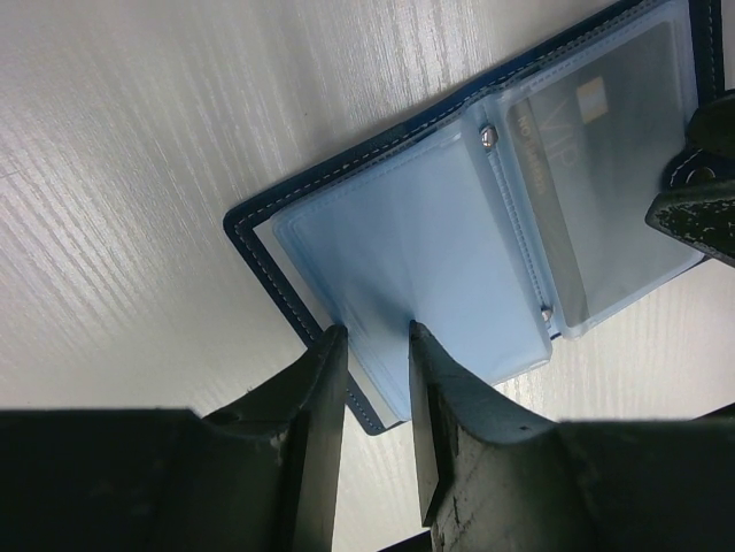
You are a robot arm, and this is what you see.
Input: State the position of the grey credit card relative to the fingertips of the gripper as x, y, z values in mm, with the camera axes being x right, y down, z forward.
Output: (67, -62, -15)
